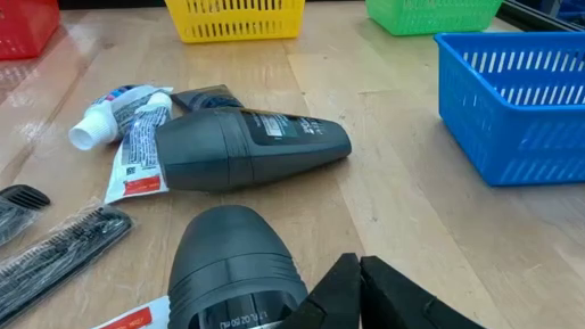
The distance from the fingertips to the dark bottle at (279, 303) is 24 mm.
